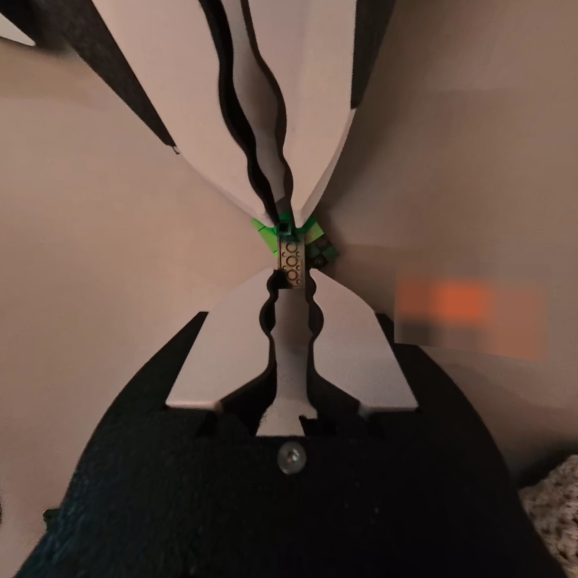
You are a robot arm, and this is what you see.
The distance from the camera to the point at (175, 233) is 16.6 cm.
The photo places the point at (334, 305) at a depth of 9.9 cm.
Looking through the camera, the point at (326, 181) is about 10.3 cm away.
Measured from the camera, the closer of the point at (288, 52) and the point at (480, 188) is the point at (288, 52).
